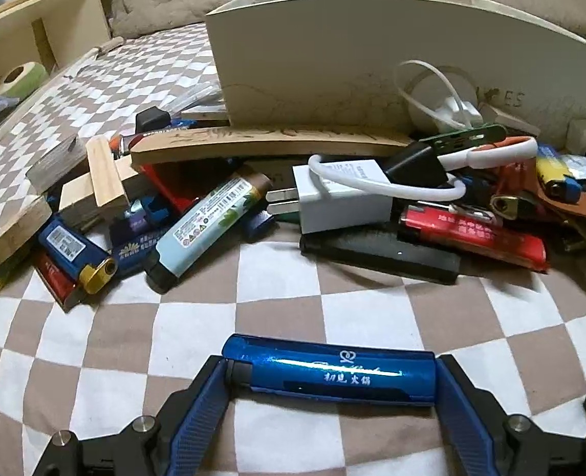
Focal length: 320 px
| the checkered bedspread at [372, 305] distance to camera | 5.1 in |
| the white container at [331, 54] distance to camera | 6.2 in |
| the blue lighter at [331, 377] distance to camera | 3.9 in |
| the white charger at [347, 195] distance to camera | 5.5 in |
| pixel [106, 306] distance to camera | 5.5 in |
